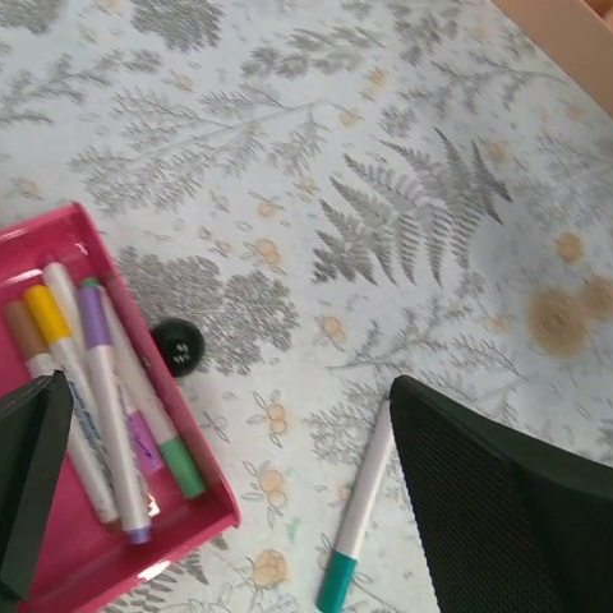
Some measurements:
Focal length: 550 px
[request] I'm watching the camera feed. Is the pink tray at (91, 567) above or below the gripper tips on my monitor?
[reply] Below.
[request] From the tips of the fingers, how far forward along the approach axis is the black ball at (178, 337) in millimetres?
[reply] 83 millimetres.
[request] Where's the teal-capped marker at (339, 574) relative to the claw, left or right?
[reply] Right.
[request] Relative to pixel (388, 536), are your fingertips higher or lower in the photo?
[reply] Higher.
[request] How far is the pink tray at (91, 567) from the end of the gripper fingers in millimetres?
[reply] 163 millimetres.
